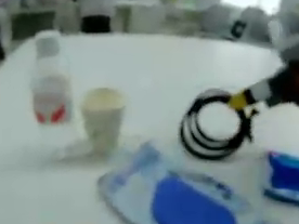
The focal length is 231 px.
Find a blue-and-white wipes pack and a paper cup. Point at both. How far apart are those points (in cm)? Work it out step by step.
Blue-and-white wipes pack: at (178, 210), depth ≈ 25.5 cm
Paper cup: at (102, 118), depth ≈ 29.2 cm
Gap across the image ≈ 14.4 cm
Depth gap = 29.2 - 25.5 = 3.7 cm
Total distance = √(gap across the image² + depth gap²) = √(14.4² + 3.7²) = 14.9 cm
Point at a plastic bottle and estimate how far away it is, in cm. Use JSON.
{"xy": [51, 88], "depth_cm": 25.0}
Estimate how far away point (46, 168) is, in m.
0.294
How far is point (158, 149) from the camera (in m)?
0.355
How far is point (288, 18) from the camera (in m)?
0.231
